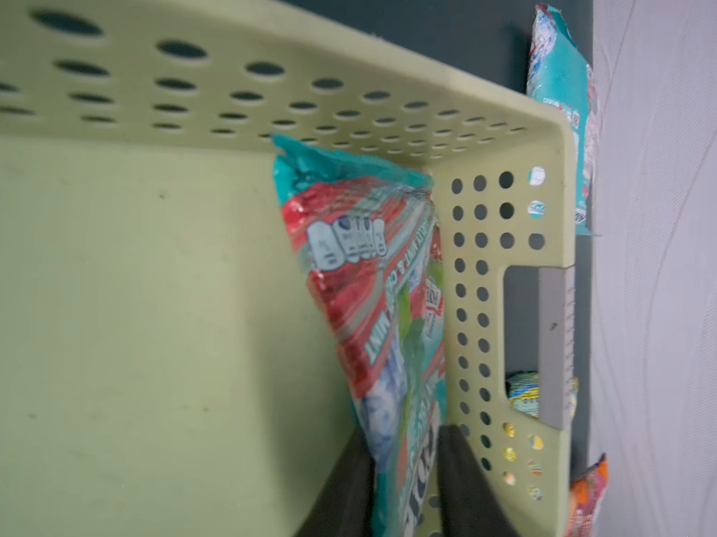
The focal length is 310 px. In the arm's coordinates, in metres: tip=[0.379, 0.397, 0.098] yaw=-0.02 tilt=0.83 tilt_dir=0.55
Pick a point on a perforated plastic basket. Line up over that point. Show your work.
Perforated plastic basket: at (150, 420)
Going straight down, the gripper lands at: (296, 372)
Offset right in the image ≈ -0.056 m
Offset up in the image ≈ -0.004 m
Image right, in the arm's axes = (cos(yaw), sin(yaw)) = (cos(-0.02), sin(-0.02)) = (1.000, -0.020)
Image up, in the arm's axes = (-sin(yaw), cos(yaw)) = (0.020, 1.000)
Move = offset right × image right + offset up × image up = -0.056 × (1.000, -0.020) + (-0.004) × (0.020, 1.000) = (-0.056, -0.003) m
New position = tip + move = (0.379, 0.397) + (-0.056, -0.003) = (0.323, 0.394) m
Length of the move = √((-0.056)² + (-0.003)²) = 0.056 m
Lined up before the move (within 0.02 m)? 0.056 ≥ 0.02, so no
